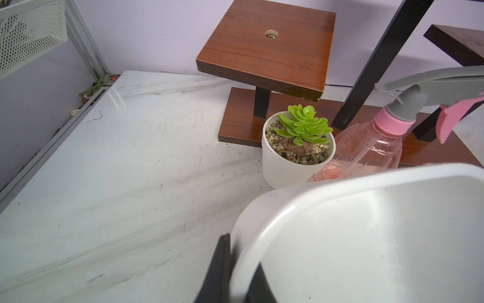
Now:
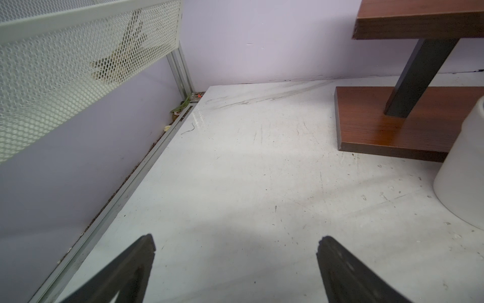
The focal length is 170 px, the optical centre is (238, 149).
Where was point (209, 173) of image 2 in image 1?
[111, 161]
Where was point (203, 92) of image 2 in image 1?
[118, 75]
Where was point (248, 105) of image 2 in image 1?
[160, 96]
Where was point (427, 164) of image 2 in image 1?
hidden
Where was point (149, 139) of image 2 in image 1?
[50, 125]
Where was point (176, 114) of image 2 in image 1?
[86, 98]
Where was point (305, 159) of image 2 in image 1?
[193, 148]
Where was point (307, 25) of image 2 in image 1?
[209, 30]
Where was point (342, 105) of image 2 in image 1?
[229, 105]
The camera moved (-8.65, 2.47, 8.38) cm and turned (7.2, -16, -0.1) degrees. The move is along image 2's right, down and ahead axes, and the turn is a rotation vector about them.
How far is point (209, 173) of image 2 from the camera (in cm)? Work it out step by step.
In image 1: (111, 161)
Lens distortion: small
With the camera's turn undone = (111, 161) rotated by (-7.2, 16, 0.1) degrees = (172, 179)
Parallax in x = 172 - 209 = -37 px
Pixels from centre = 172 - 238 = -66 px
Depth = (focal length · move right - pixels from centre · move ahead) / parallax = (170 · (-8.65) - (-66) · 8.38) / (-37) = (-1470.5 - (-553.08)) / (-37) = -917.42 / (-37) = 24.8 cm
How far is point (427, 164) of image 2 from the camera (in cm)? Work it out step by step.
In image 1: hidden, so can't triangulate
Estimated depth ≈ 19.9 cm
